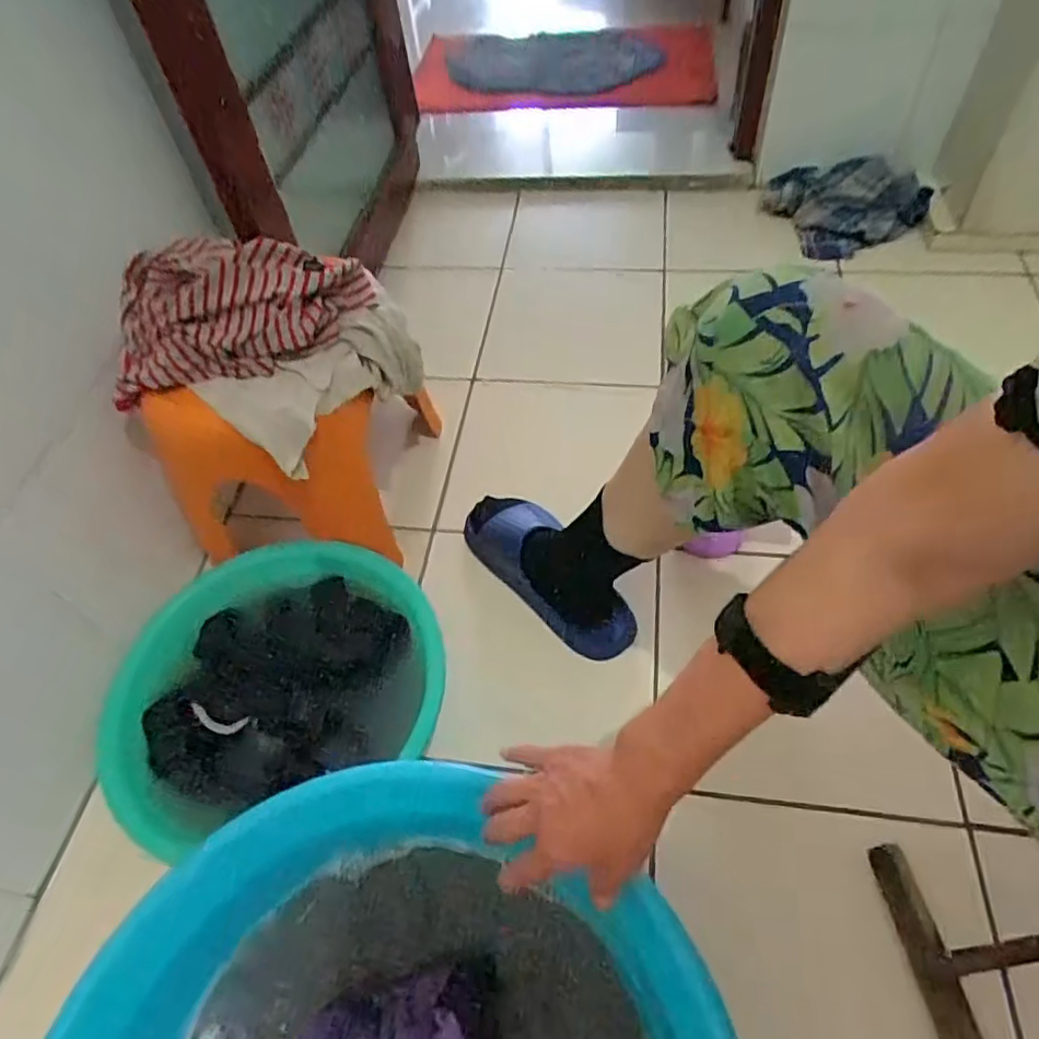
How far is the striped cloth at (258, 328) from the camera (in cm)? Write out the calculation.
Edge pixels: (121, 341), (372, 277)
Real size ≈ 26.6 cm
Size in the image = √((372 − 121)² + (341 − 277)²) = 259 px
Focal length ≈ 670 px
Distance from the camera = focal length × real size ÷ size in the image = 670 × 26.6 ÷ 259 = 68.8 cm
